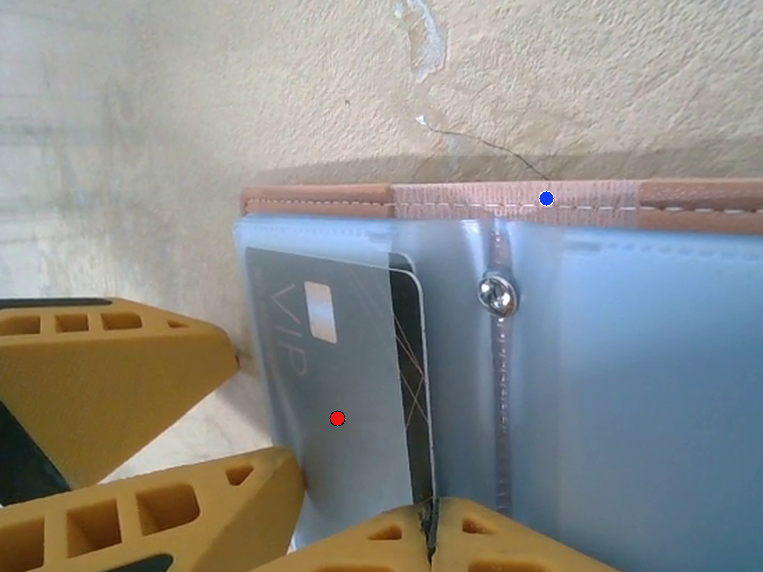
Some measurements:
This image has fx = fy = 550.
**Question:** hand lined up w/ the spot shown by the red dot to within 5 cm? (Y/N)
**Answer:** Y

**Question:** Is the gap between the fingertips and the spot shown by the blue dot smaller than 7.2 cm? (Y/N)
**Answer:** Y

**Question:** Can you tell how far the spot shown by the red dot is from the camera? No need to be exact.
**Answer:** Approximately 11 cm

